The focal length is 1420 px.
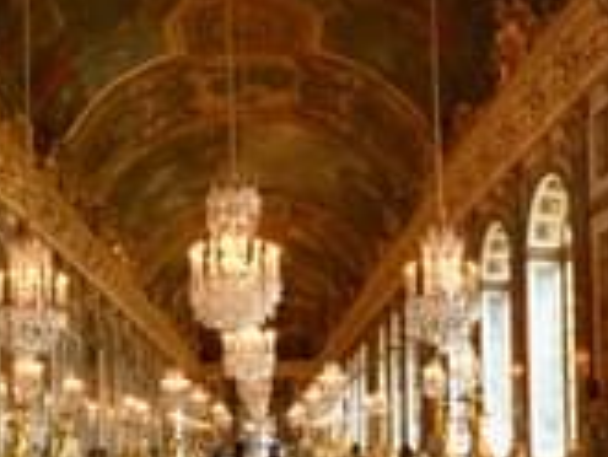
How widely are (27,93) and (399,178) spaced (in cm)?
1310

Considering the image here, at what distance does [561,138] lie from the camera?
19959mm

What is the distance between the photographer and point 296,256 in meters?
64.6

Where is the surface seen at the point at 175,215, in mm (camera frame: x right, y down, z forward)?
(-4552, -433, 49943)

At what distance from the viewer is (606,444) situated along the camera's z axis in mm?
17246

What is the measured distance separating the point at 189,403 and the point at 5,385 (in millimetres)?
37847

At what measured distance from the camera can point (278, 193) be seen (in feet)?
163

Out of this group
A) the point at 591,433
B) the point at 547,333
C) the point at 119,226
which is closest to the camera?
the point at 591,433

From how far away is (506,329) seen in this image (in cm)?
2688

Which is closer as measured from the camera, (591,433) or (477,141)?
(591,433)

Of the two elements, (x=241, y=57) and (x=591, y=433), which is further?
(x=241, y=57)

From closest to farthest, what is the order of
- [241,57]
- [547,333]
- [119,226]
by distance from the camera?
1. [547,333]
2. [241,57]
3. [119,226]

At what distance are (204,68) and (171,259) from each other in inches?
1038

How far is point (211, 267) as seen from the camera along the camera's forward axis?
1669 centimetres

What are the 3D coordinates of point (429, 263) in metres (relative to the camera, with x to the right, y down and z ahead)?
(1.66, 0.48, 19.10)

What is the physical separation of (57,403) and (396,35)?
33.9 ft

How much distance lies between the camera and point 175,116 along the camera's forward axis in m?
35.8

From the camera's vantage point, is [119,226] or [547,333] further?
[119,226]

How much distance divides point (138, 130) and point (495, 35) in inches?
563

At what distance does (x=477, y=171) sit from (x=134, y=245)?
2299 centimetres

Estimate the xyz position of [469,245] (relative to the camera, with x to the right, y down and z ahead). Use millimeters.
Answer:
(3210, 339, 27842)

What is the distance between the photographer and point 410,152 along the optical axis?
3441 centimetres

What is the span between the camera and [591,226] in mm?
18104
